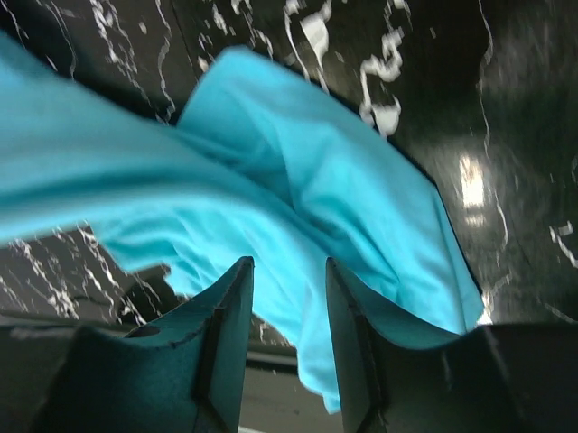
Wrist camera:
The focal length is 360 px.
[INFO] pixel [455, 82] depth (from camera): 7 inches
[INFO] far object pixel [341, 273] vs pixel [4, 133]: pixel [4, 133]
[INFO] camera range to pixel [141, 153]: 8 inches
[INFO] pixel [429, 204] depth (from camera): 8 inches
[INFO] pixel [21, 25] camera distance: 11 inches
[INFO] pixel [562, 174] depth from viewpoint: 7 inches
[INFO] line length pixel [562, 174] to pixel [141, 153]: 9 inches
